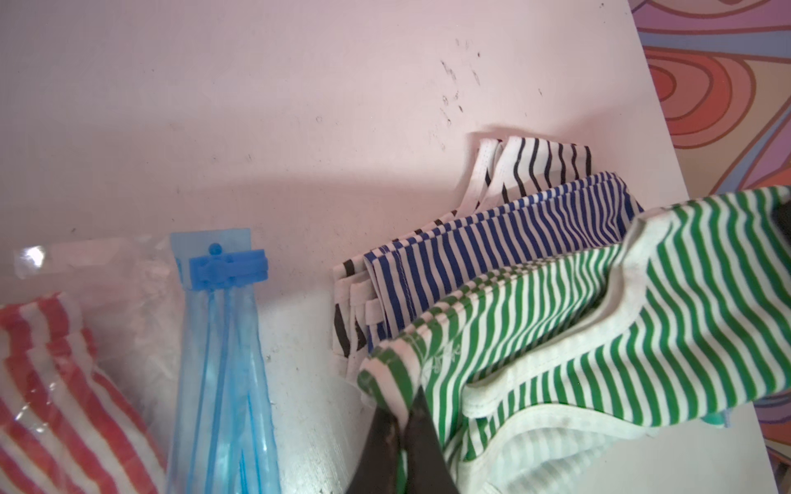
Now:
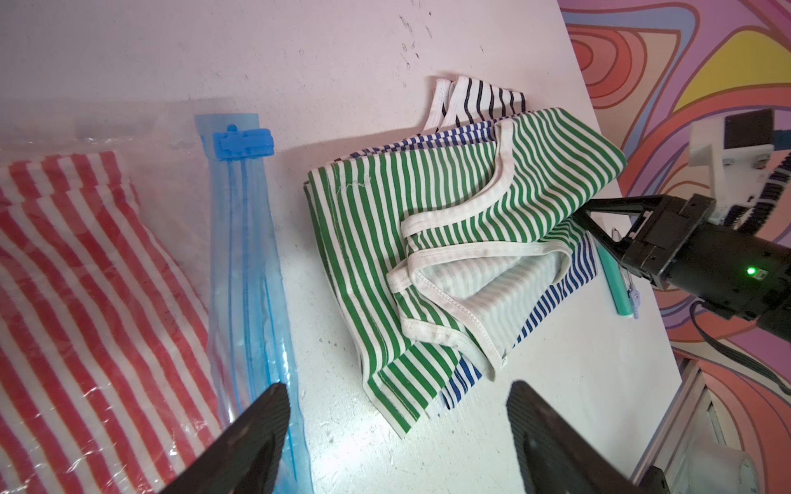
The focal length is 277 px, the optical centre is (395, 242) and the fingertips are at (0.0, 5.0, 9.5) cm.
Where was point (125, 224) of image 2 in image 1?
[65, 395]
